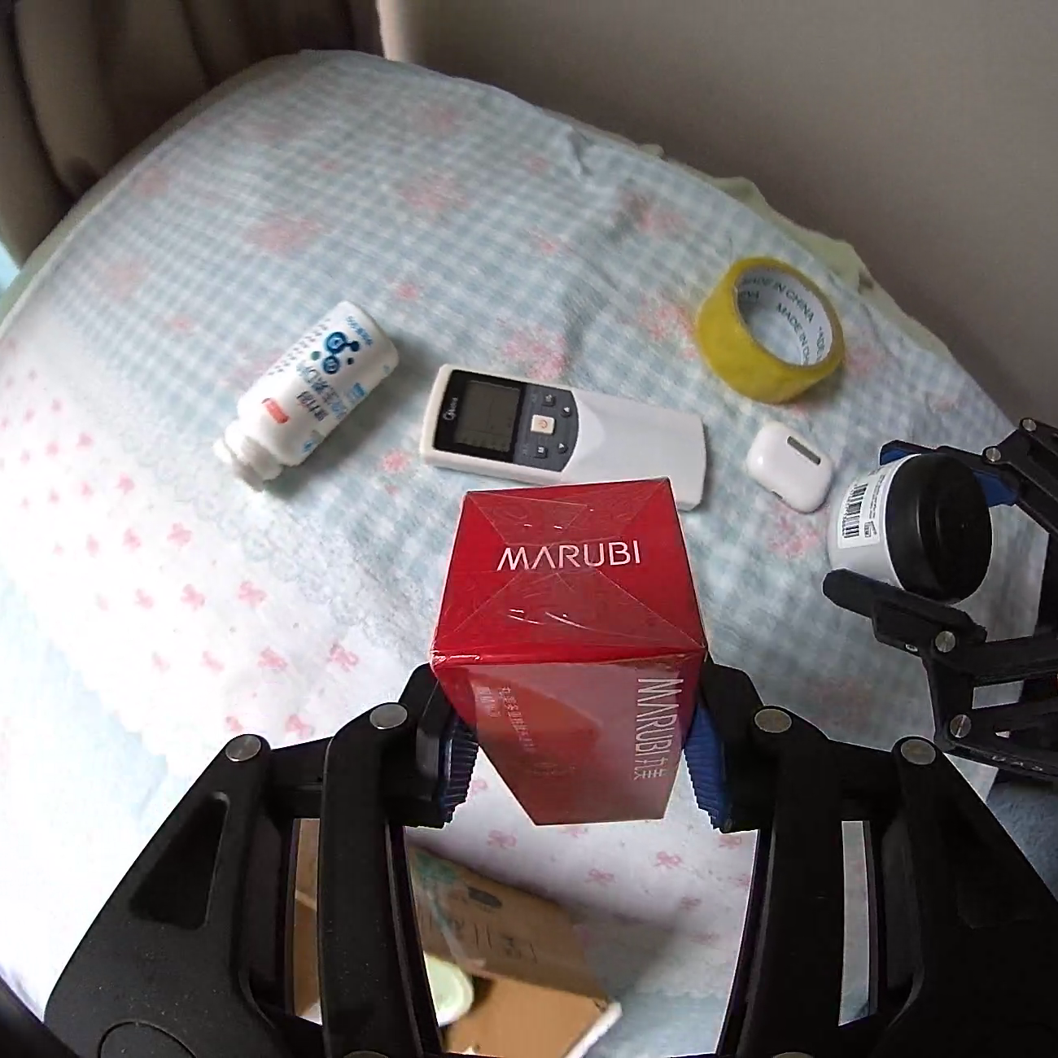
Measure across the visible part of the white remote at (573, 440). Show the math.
True span: about 16.7 cm
Opposite edges: (426, 412), (705, 465)
Apparent span = sqrt((705 - 426)^2 + (465 - 412)^2) = 284 px
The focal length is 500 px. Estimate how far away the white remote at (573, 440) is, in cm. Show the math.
Distance = focal length * true span / apparent span = 500 * 16.7 / 284 = 29.4 cm
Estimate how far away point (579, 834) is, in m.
0.24
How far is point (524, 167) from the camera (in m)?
0.35
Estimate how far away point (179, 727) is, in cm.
21.4
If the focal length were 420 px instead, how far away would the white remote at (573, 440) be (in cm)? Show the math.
Distance = focal length * true span / apparent span = 420 * 16.7 / 284 = 24.7 cm
